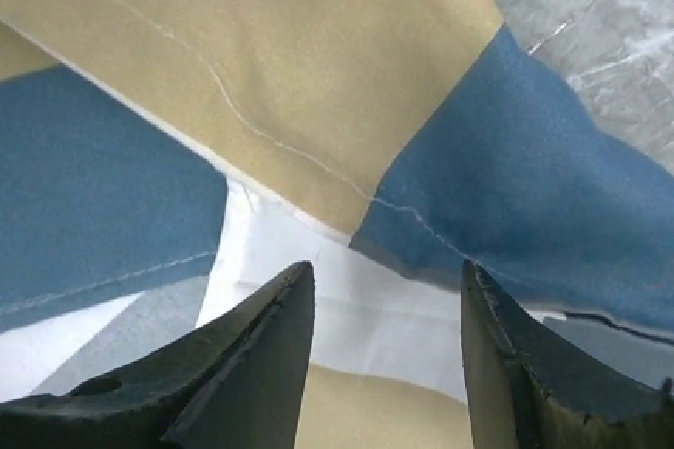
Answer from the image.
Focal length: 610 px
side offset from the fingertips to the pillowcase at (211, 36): Left by 4.7 cm
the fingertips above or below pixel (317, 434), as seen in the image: Above
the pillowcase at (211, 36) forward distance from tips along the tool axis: 5.5 cm
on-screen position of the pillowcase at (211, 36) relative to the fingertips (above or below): Above
